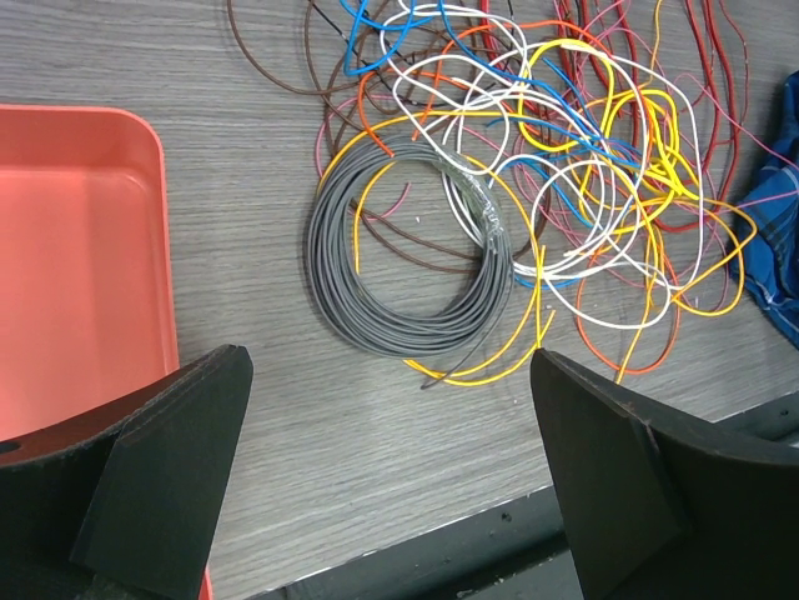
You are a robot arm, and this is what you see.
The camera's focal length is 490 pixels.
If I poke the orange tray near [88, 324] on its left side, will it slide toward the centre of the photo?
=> yes
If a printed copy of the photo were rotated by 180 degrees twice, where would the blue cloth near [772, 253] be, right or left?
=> right
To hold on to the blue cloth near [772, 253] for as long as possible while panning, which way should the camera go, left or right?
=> right
